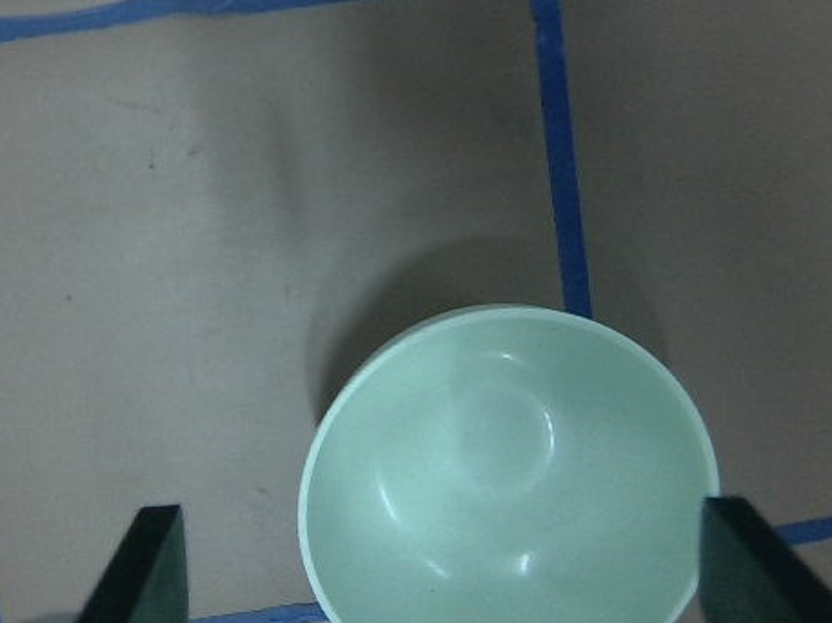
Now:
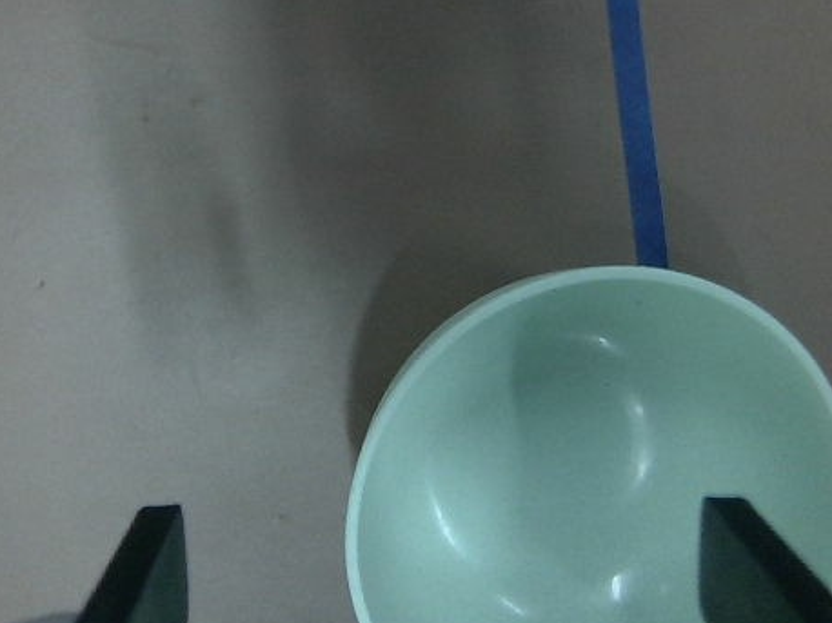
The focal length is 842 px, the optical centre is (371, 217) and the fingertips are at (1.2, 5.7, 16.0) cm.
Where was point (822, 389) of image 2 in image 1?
[691, 414]
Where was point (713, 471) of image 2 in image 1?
[604, 473]
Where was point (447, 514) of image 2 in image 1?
[391, 495]
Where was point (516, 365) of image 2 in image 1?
[448, 379]
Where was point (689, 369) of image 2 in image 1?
[583, 392]
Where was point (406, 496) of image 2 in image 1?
[354, 480]
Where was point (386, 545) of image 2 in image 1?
[335, 520]
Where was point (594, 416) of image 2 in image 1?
[510, 424]
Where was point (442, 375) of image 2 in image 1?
[381, 385]
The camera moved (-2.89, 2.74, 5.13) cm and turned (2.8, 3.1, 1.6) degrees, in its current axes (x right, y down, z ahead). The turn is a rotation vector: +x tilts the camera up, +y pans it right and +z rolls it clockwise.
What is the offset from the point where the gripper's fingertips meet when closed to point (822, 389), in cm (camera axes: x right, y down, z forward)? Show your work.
Match in image 1: (691, 414)
Lens distortion: small
Corrected for the turn = (691, 414) rotated by (-2.8, -3.1, -1.6) degrees = (649, 445)
Shift in x = 649 - 822 = -173 px
Pixels from centre = 649 - 371 = 278 px
Depth = (focal length * move right - pixels from centre * move ahead) / shift = (842 * (-2.89) - 278 * 5.13) / (-173) = (-2433.38 - 1426.14) / (-173) = -3859.52 / (-173) = 22.3 cm
Right of the camera = (x - centre x) * depth / focal length = (822 - 371) * 22.3 / 842 = 11.9 cm
Down from the camera = (y - centre y) * depth / focal length = (389 - 217) * 22.3 / 842 = 4.6 cm
Offset = (right, down, depth) - fingertips = (11.9, 4.6, 22.3) - (1.2, 5.7, 16.0) = (10.7, -1.1, 6.3) cm
Between the fingers? no
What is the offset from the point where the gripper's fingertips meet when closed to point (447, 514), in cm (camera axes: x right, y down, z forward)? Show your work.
Match in image 1: (391, 495)
Lens distortion: small
Corrected for the turn = (391, 495) rotated by (-2.8, -3.1, -1.6) degrees = (354, 541)
Shift in x = 354 - 447 = -93 px
Pixels from centre = 354 - 371 = -17 px
Depth = (focal length * move right - pixels from centre * move ahead) / shift = (842 * (-2.89) - (-17) * 5.13) / (-93) = (-2433.38 - (-87.21)) / (-93) = -2346.17 / (-93) = 25.2 cm
Right of the camera = (x - centre x) * depth / focal length = (447 - 371) * 25.2 / 842 = 2.3 cm
Down from the camera = (y - centre y) * depth / focal length = (514 - 217) * 25.2 / 842 = 8.9 cm
Offset = (right, down, depth) - fingertips = (2.3, 8.9, 25.2) - (1.2, 5.7, 16.0) = (1.1, 3.2, 9.2) cm
Between the fingers? no
